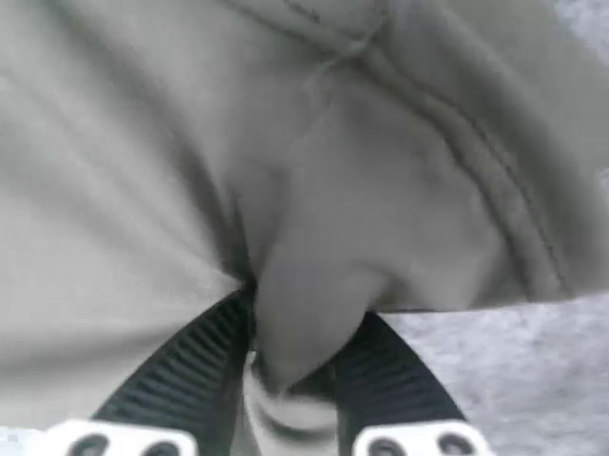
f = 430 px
**Question:** Of the point at (593, 336) and the point at (509, 412), which one is farther from the camera?
**Answer:** point at (509, 412)

**Question:** Find the distance between the point at (470, 378) and the point at (105, 422). Report lengths in centimeters. Digits only.
**Answer:** 11.0

**Question:** Determine whether the point at (470, 378) or the point at (189, 357) is closer to the camera.
**Answer:** point at (189, 357)

**Question:** Of the point at (82, 441) and the point at (603, 435), is the latter farther from the camera?
**Answer:** Yes

**Question:** How far off is the point at (105, 422) from whoever took this picture (centimeters)? Digits only.
**Answer:** 7.7

**Question:** Give me the direct distance from the point at (189, 357) to the point at (603, 435). Report lengths in centimeters. Digits only.
**Answer:** 15.2

